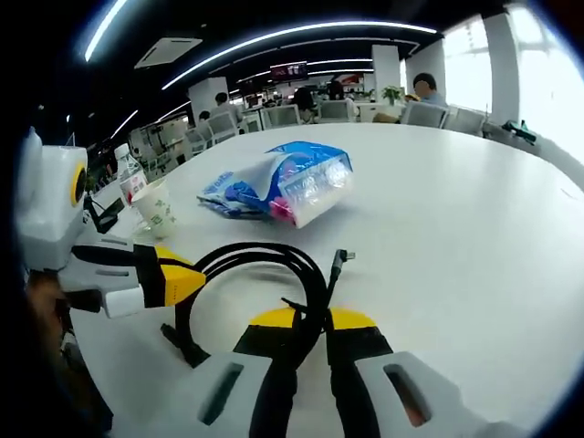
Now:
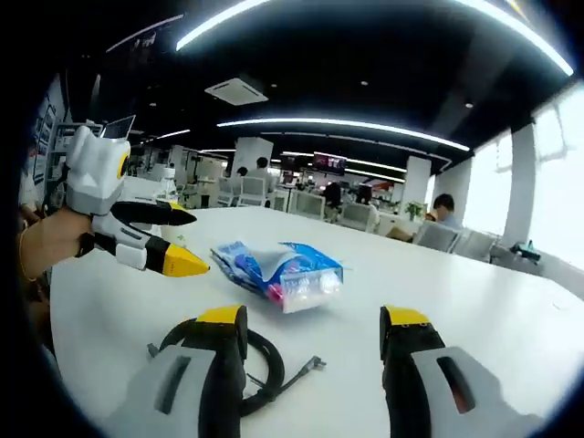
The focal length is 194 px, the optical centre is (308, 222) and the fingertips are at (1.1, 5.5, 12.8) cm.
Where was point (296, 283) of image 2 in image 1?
[300, 186]
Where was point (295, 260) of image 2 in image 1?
[288, 161]
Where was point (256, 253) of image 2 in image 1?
[244, 172]
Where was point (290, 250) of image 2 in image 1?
[279, 153]
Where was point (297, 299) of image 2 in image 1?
[307, 206]
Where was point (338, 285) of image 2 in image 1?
[347, 175]
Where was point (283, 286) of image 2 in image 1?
[286, 196]
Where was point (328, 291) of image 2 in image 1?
[340, 185]
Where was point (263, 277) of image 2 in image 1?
[260, 197]
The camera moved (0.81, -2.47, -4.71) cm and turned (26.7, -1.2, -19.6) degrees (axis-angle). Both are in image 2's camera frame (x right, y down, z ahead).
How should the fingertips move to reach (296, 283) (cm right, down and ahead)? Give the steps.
Match in image 1: (300, 186)
Lens distortion: small
Corrected for the turn = (300, 186) rotated by (-26.7, 1.2, 19.6) degrees = (301, 277)
Parallax in y = 277 - 283 = -6 px, too small to triangulate
Estimated depth ≈ 23.6 cm
Right of the camera ≈ -1.6 cm
Down from the camera ≈ 7.7 cm
From the fingertips = (right, down, depth) - fingertips = (-1.6, 7.7, 23.6) - (1.1, 5.5, 12.8) = (-2.7, 2.2, 10.8) cm
Between the fingers? no
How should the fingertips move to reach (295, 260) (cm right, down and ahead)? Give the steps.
Match in image 1: (288, 161)
Lens distortion: too large to triangulate
Estimated depth ≈ 25.9 cm
Right of the camera ≈ -1.9 cm
Down from the camera ≈ 5.2 cm
From the fingertips = (right, down, depth) - fingertips = (-1.9, 5.2, 25.9) - (1.1, 5.5, 12.8) = (-3.0, -0.3, 13.1) cm
Between the fingers? no
